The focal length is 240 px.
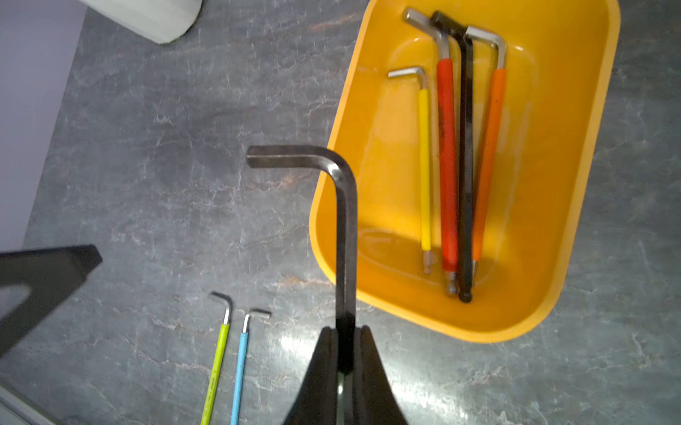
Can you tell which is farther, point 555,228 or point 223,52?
point 223,52

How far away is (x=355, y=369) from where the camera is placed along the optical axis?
7.3 cm

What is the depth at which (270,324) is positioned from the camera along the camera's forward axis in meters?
0.249

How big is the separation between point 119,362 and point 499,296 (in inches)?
16.58

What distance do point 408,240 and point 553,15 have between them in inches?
7.41

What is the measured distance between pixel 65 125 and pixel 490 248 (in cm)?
58.0

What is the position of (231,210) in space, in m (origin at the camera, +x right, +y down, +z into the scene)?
(-0.123, -0.003, 0.272)

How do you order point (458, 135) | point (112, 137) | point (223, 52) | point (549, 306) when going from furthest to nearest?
point (112, 137), point (223, 52), point (458, 135), point (549, 306)

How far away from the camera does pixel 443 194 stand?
209 millimetres

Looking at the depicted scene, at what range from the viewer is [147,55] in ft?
1.065

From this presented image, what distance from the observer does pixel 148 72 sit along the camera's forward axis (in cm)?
32.2

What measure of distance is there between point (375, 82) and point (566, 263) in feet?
0.633

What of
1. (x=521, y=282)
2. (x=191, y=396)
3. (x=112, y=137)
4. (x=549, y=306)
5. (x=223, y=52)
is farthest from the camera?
(x=112, y=137)

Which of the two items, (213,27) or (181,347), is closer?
(181,347)

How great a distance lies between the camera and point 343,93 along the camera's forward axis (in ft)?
0.602

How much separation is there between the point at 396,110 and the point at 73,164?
1.490ft

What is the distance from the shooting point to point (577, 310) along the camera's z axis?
19.2 cm

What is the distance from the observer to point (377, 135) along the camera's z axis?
0.237 m

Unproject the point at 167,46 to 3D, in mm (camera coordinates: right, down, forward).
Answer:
(-233, -209, 317)

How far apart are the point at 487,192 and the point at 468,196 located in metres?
0.020

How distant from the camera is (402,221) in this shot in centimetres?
22.5

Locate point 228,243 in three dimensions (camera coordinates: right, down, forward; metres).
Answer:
(-0.125, 0.032, 0.269)

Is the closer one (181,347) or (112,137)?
(181,347)
